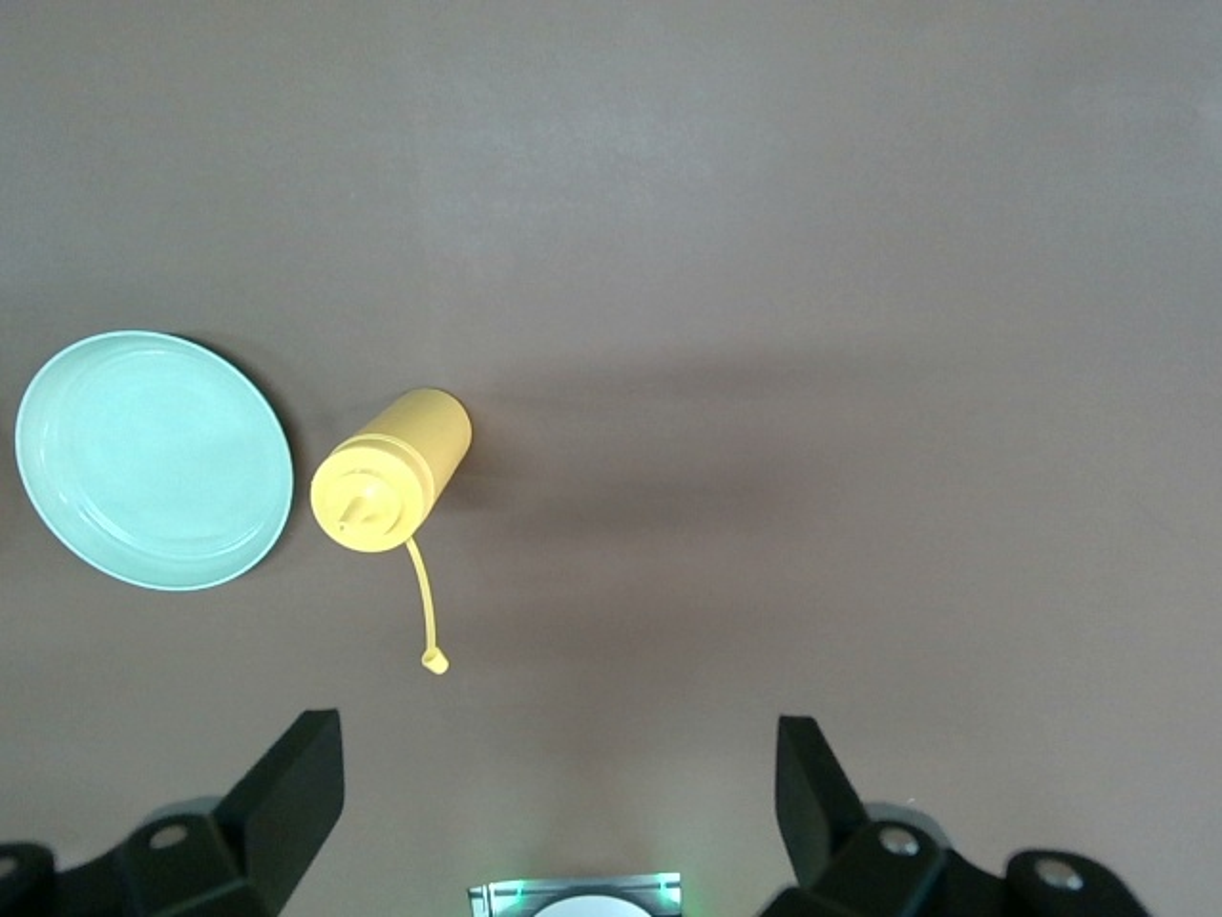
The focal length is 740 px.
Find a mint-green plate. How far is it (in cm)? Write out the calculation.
Location: (155, 463)
Edges: (18, 460), (289, 460)
Size in the image = 289 - 18 = 271 px
Real size ~ 19.5 cm
Distance from the camera = focal length * real size / size in the image = 740 * 19.5 / 271 = 53.2 cm
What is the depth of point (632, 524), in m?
0.585
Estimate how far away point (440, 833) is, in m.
0.667
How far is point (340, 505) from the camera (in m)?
0.394
